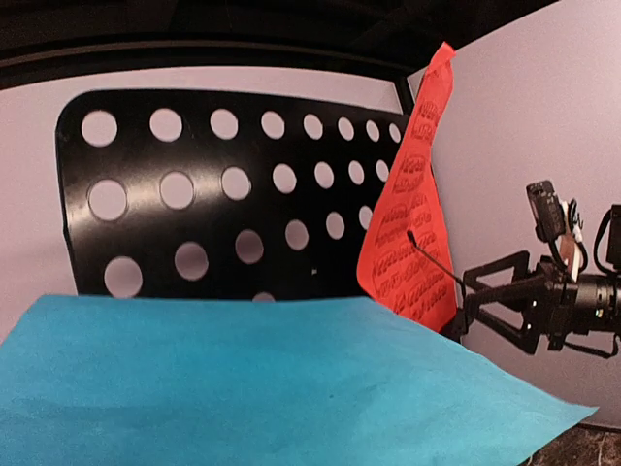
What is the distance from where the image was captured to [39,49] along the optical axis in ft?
4.83

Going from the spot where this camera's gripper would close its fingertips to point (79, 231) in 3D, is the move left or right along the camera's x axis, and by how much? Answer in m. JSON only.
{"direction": "left", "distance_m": 0.119}

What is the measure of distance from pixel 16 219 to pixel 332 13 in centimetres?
290.3

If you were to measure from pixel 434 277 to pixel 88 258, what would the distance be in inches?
13.58

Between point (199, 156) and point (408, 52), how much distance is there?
11.809ft

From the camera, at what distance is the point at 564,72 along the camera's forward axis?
1.597 ft

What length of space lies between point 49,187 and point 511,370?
110.8 cm

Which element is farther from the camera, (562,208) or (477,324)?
(477,324)

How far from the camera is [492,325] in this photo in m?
0.26

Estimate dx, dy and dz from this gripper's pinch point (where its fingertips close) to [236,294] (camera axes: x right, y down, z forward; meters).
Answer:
(-0.045, -0.016, 0.116)

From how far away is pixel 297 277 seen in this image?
0.798 ft

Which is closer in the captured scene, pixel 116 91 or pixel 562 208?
pixel 116 91

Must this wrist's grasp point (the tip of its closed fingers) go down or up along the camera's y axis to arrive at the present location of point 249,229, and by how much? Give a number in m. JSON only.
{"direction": "up", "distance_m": 0.057}

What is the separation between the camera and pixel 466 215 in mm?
804

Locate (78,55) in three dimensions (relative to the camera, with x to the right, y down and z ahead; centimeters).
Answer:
(-153.1, -121.7, 168.6)

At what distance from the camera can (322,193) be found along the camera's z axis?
270 millimetres

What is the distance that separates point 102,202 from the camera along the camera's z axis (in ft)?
0.52

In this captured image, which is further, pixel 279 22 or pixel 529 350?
pixel 279 22

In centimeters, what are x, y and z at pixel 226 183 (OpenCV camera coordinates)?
(-5.0, -3.4, 21.3)

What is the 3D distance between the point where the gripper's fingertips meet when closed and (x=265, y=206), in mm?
160

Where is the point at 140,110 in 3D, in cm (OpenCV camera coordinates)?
(-9.9, -7.5, 17.7)

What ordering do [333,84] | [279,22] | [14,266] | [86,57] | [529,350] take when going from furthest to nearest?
[279,22]
[86,57]
[333,84]
[14,266]
[529,350]

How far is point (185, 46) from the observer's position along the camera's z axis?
203.8cm

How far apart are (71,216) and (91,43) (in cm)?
236.9

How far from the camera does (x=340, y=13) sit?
246.6 cm

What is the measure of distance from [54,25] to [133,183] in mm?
2559

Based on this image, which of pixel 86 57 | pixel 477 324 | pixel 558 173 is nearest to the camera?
pixel 558 173
